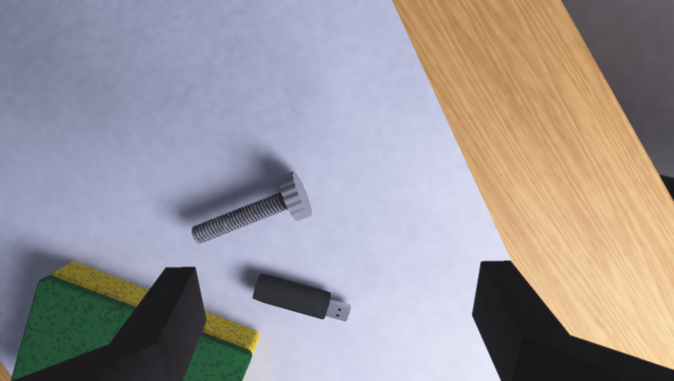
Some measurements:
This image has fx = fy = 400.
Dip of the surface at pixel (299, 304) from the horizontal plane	1°
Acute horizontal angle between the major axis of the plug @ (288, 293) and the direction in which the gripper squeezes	18°
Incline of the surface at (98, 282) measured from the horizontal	90°
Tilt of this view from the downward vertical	11°
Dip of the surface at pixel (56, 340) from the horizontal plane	0°
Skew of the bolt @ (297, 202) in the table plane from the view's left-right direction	22°
